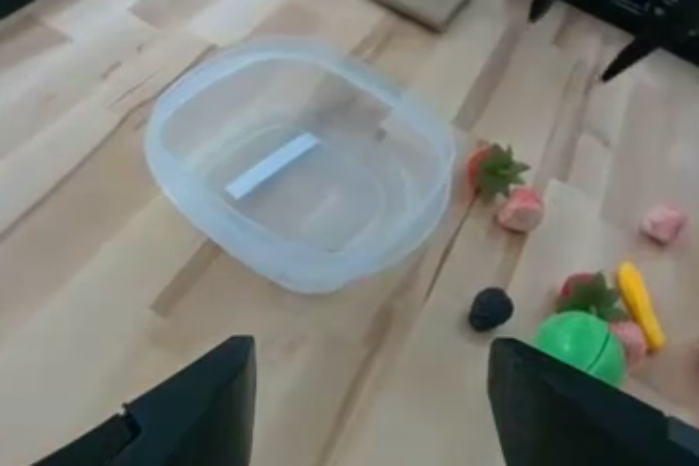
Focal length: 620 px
lateral gap from the gripper to the dark berry located at (492, 303)	Right: 9.1 cm.
fingertip distance (the strawberry located at (492, 170))	34.7 cm.
remaining fingertip advance to the dark berry located at (492, 303)	23.2 cm.
